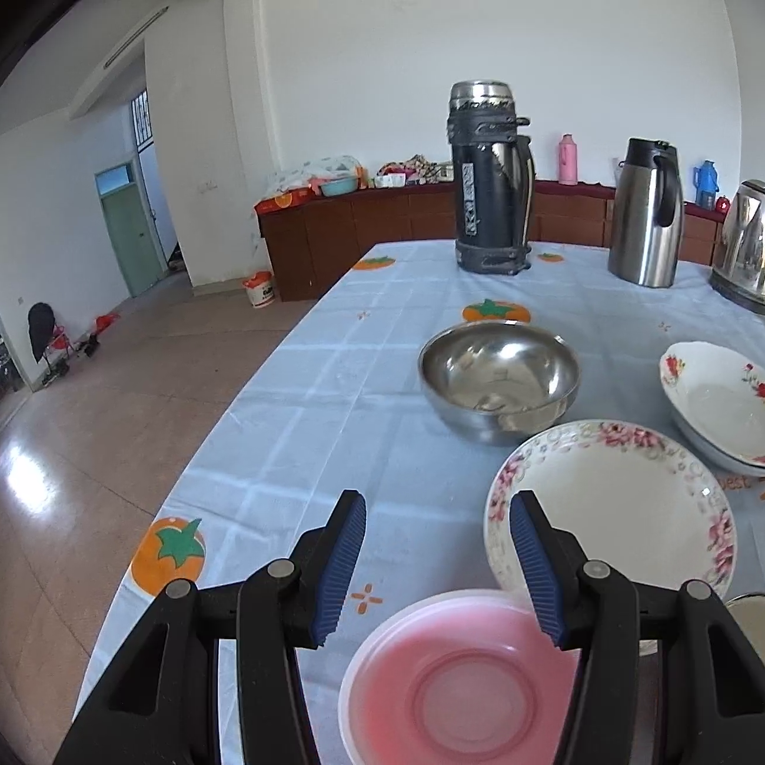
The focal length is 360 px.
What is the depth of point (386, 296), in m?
0.53
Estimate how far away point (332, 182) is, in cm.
211.2
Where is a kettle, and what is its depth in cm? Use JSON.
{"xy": [648, 195], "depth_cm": 43.0}
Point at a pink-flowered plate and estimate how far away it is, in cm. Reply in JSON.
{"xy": [642, 505], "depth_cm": 22.6}
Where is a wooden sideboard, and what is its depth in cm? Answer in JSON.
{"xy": [315, 240], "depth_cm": 232.1}
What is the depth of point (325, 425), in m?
0.32
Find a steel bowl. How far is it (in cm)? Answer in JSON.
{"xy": [498, 381], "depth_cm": 29.7}
